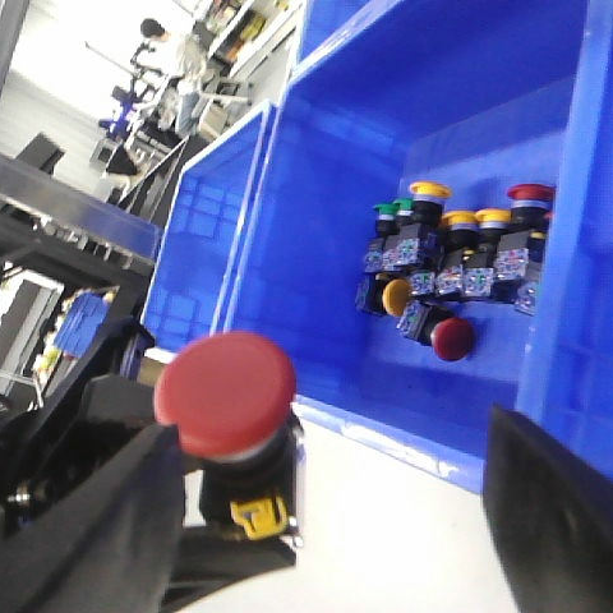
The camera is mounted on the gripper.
do i go right to grab the red button at (226, 392)?
no

Where along the depth axis is the red button at (226, 392), counting from the camera? Tell me briefly.
Measured from the camera, the red button at (226, 392) is 167 mm away.

